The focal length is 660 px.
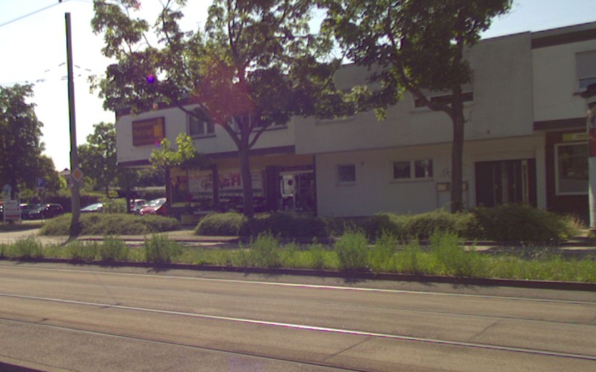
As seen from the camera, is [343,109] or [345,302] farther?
[343,109]

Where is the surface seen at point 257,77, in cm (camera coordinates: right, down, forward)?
(-168, -420, 2659)

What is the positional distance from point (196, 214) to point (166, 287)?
67.7 feet

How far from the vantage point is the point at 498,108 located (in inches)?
1090

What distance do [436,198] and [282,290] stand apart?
21136 millimetres

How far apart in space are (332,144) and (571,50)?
31.9ft

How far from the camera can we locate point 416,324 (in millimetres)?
7740

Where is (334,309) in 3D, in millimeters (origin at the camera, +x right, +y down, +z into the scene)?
(445, 1538, 8700)

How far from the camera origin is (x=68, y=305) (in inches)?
367

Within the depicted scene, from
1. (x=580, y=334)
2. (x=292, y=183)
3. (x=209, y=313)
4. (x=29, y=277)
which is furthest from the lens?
(x=292, y=183)

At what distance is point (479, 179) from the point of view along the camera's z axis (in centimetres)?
3046

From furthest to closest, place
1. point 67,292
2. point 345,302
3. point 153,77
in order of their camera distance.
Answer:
point 153,77
point 67,292
point 345,302

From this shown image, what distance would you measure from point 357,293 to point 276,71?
12962 millimetres

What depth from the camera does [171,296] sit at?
10.1m

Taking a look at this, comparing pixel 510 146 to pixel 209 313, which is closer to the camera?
pixel 209 313

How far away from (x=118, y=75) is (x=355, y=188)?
13.9m

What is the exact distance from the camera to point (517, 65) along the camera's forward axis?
89.8 ft

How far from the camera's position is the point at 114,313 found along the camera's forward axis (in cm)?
876

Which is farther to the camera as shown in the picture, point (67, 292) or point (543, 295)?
point (67, 292)

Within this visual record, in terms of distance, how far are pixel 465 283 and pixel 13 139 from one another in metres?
40.7

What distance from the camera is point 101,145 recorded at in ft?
207

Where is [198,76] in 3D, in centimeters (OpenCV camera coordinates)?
(-367, -392, 2415)

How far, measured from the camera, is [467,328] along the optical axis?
7.50 metres
